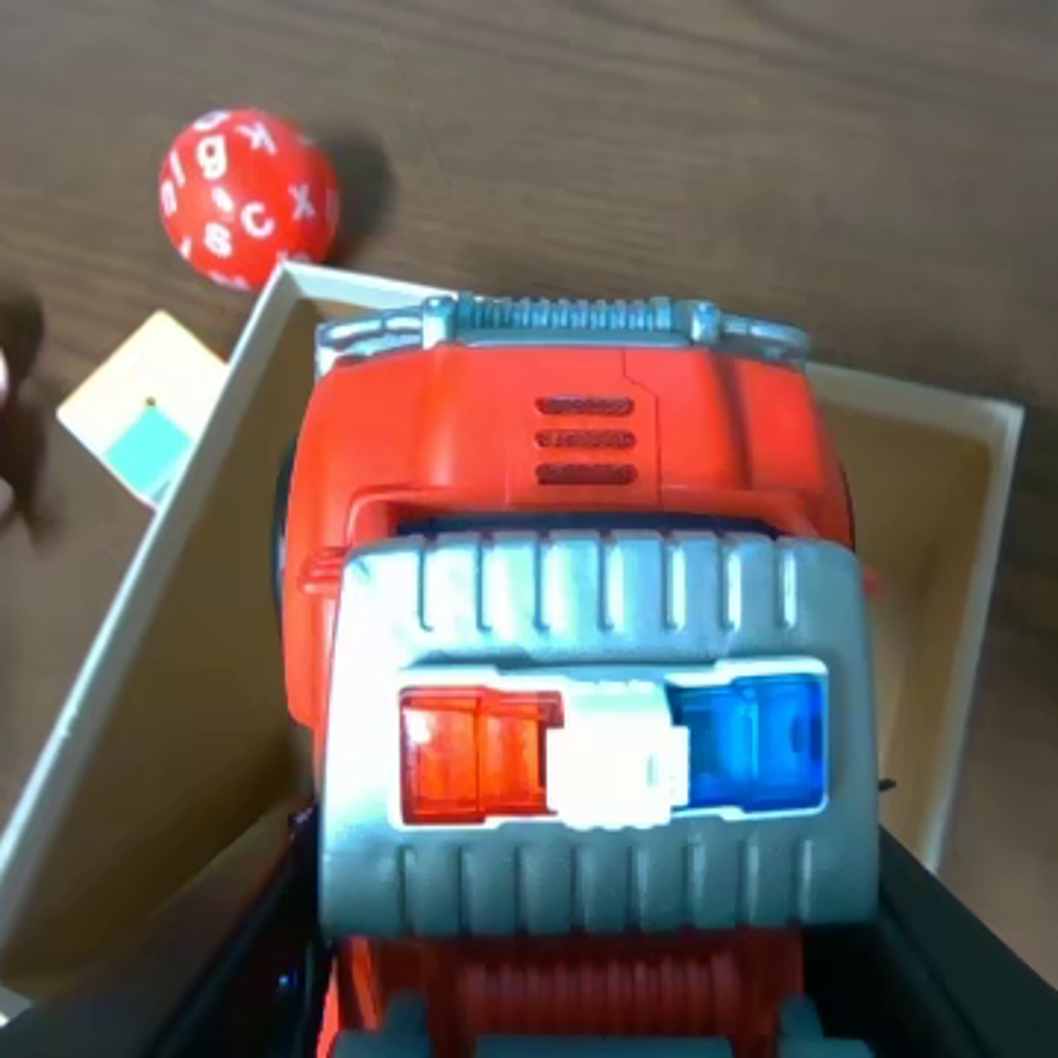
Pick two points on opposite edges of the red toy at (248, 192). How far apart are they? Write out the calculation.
True size ≈ 6.0 cm
Endpoints: (166, 230), (324, 159)
Size in the image = √((324 − 166)² + (230 − 159)²) = 173 px
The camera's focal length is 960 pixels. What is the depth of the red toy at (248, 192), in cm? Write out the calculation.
Distance from the camera = focal length × true size ÷ size in the image = 960 × 6.0 ÷ 173 = 33.3 cm
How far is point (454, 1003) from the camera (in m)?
0.07
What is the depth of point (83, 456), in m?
0.36
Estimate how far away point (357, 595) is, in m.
0.07
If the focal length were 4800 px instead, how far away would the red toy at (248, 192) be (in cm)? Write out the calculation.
Distance from the camera = focal length × true size ÷ size in the image = 4800 × 6.0 ÷ 173 = 166.5 cm
